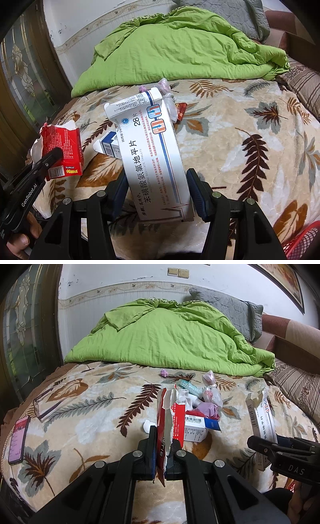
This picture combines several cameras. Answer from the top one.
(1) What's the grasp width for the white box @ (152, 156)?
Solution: Close to 5.0 centimetres.
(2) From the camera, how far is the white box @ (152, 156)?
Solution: Close to 10.2 centimetres.
